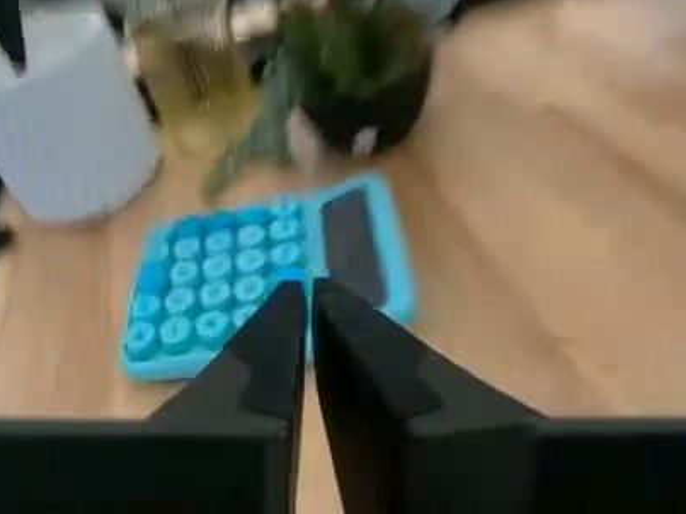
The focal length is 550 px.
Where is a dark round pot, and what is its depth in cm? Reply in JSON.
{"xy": [353, 119], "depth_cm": 34.8}
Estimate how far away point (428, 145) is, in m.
0.37
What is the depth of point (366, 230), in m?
0.29
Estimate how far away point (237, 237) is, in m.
0.32
